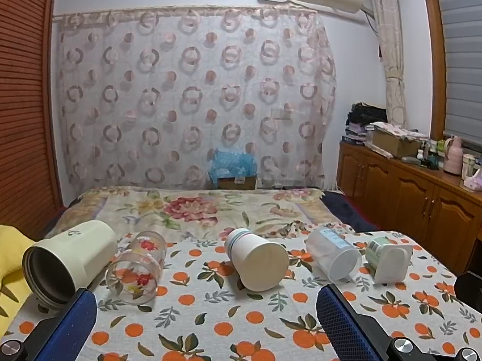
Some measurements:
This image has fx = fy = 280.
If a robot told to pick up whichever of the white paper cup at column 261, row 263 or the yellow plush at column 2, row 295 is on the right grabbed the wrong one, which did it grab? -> the yellow plush
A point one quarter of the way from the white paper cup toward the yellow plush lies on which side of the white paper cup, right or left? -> left
